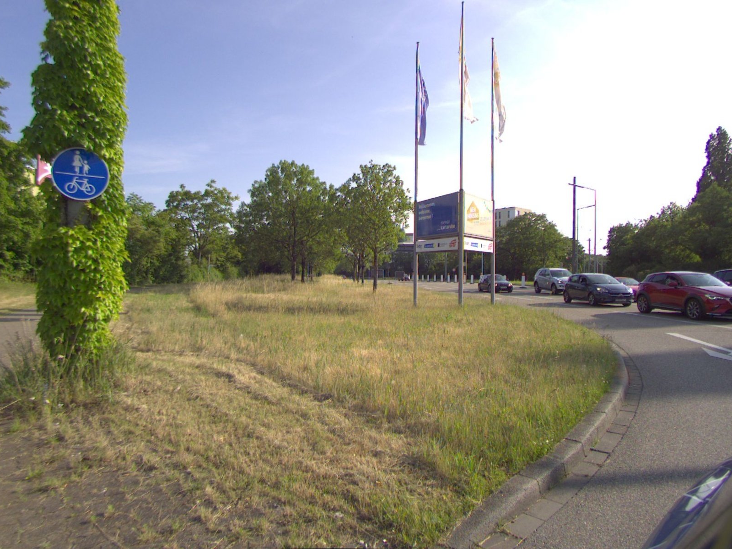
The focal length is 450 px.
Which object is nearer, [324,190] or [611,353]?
[611,353]

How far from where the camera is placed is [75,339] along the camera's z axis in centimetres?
831

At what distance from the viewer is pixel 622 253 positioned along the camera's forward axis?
74.6 m

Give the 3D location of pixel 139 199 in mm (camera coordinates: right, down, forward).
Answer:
(-20151, -6420, 38876)

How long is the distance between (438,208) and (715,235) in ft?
160

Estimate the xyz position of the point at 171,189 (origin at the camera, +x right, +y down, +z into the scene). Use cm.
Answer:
(-2403, -1006, 5437)

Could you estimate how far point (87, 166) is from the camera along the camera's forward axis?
509 cm

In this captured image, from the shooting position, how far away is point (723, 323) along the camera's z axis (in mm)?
13293

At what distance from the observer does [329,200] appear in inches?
1378

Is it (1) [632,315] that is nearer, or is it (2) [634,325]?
(2) [634,325]

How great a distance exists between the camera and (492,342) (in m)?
8.47

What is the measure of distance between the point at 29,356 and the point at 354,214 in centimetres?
3140

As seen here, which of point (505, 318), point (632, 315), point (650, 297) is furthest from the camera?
point (650, 297)

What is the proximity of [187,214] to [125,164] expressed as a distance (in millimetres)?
51071

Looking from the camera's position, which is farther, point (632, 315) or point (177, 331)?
point (632, 315)

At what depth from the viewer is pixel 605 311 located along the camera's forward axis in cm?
1748

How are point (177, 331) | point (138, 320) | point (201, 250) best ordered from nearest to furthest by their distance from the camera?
1. point (177, 331)
2. point (138, 320)
3. point (201, 250)

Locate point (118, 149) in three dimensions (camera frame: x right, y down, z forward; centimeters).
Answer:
(-306, -148, 538)

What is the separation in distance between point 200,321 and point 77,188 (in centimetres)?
678

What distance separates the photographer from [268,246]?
140ft

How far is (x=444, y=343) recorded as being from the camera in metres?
8.30

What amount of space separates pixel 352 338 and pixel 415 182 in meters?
12.4

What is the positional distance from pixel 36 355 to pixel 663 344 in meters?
11.1
